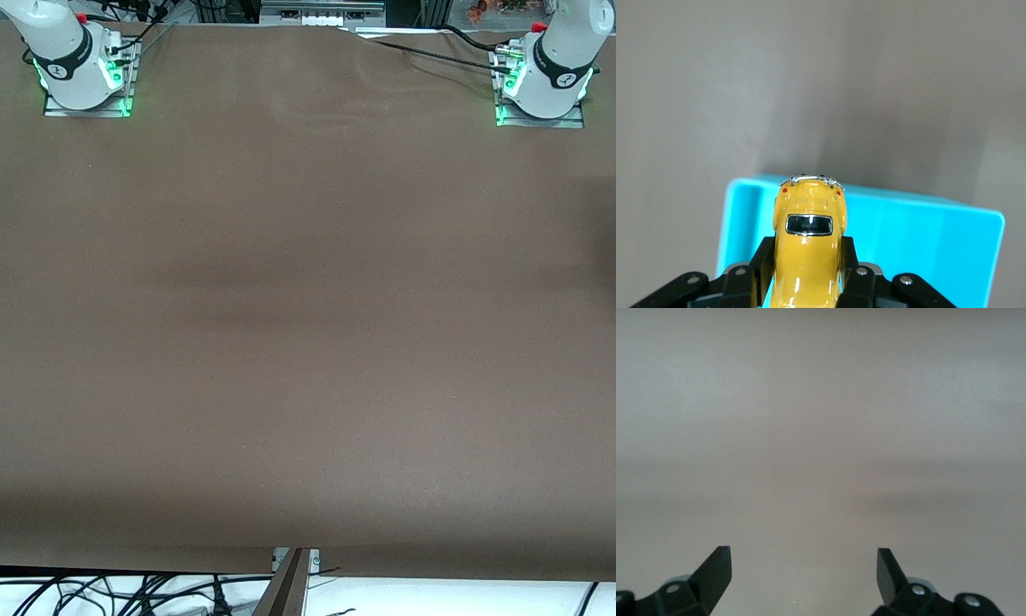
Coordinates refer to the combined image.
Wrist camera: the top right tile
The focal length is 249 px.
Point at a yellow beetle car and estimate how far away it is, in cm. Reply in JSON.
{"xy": [808, 247], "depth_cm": 13.8}
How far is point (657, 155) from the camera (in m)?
0.322
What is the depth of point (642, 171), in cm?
32.2
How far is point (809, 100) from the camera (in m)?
0.343
